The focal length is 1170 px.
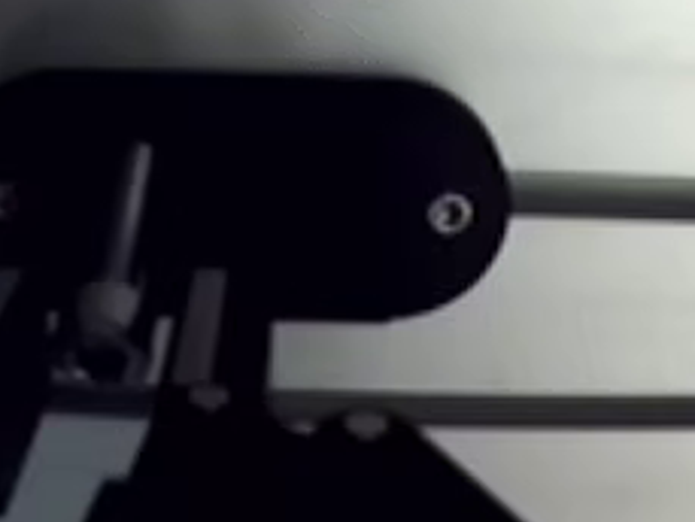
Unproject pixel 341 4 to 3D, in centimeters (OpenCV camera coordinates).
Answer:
(-0.1, -4.5, 20.3)

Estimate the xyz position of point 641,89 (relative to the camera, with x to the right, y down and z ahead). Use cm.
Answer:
(5.5, -3.2, 21.0)

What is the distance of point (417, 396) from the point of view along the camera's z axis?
246mm

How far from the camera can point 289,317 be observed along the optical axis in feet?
0.70

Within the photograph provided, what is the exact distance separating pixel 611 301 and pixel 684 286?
0.01 metres

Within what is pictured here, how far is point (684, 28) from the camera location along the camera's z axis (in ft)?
0.67

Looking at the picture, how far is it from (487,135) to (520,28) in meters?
0.02

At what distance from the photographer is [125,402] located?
24.3cm

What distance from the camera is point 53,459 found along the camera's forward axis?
24.8 cm

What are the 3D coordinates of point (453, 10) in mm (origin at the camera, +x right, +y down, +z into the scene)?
(19, -44, 203)

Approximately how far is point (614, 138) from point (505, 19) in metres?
0.03

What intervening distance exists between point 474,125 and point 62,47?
0.08 metres

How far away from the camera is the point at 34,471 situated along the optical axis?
24.9cm

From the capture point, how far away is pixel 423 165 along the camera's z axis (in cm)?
20.2

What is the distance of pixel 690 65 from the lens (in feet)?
0.68

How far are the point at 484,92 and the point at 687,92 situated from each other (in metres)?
0.04

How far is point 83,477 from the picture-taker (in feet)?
0.82
